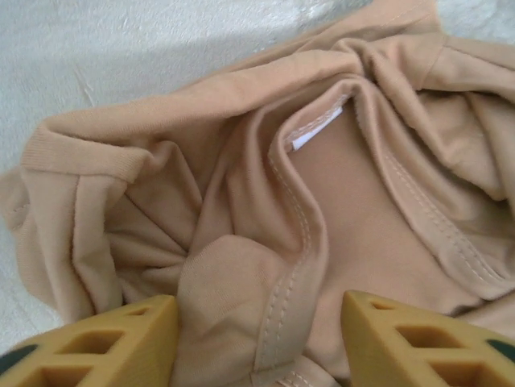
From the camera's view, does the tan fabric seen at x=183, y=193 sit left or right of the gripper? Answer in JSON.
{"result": "left"}
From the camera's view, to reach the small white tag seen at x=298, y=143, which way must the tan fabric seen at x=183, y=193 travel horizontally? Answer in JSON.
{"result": "right"}
